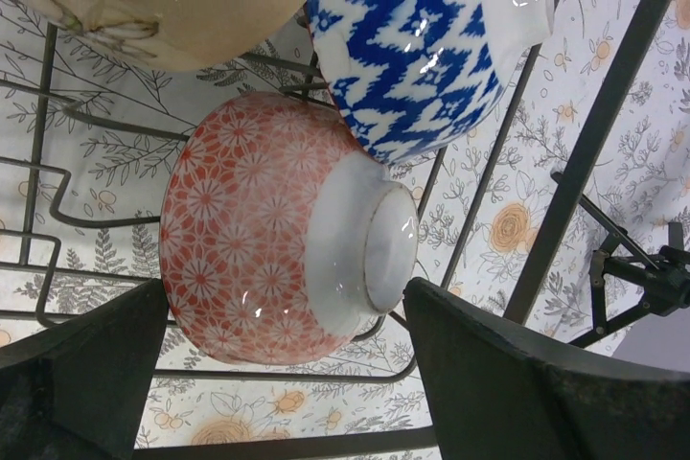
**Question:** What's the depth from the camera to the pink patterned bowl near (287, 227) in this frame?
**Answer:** About 128 millimetres

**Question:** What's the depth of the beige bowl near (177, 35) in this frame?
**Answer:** About 107 millimetres

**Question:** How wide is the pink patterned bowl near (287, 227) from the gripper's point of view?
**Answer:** About 90 millimetres

